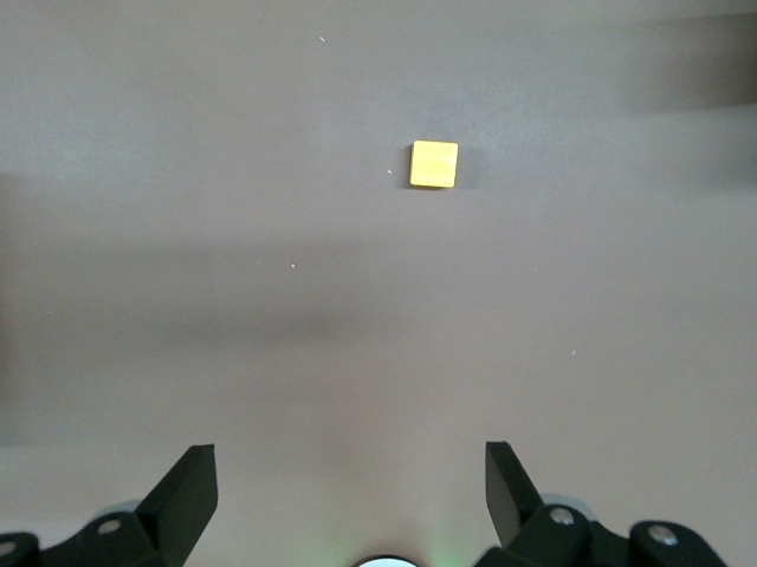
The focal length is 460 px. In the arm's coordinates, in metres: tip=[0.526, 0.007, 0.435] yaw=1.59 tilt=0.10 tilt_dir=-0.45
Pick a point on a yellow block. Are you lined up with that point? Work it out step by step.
Yellow block: pixel (434, 158)
Spot straight below the gripper: (385, 261)
Gap right in the picture ≈ 0.059 m
Gap up in the picture ≈ 0.124 m
Picture right, in the arm's axes = (cos(yaw), sin(yaw)) = (cos(1.59), sin(1.59)) = (-0.019, 1.000)
Picture up, in the arm's axes = (-sin(yaw), cos(yaw)) = (-1.000, -0.019)
Move = gap right × picture right + gap up × picture up = 0.059 × (-0.019, 1.000) + 0.124 × (-1.000, -0.019) = (-0.125, 0.057) m
Goal = tip + move = (0.526, 0.007) + (-0.125, 0.057) = (0.401, 0.064) m
Length of the move = √((-0.125)² + 0.057²) = 0.137 m
Lined up (within 0.02 m)? 0.137 ≥ 0.02, so no
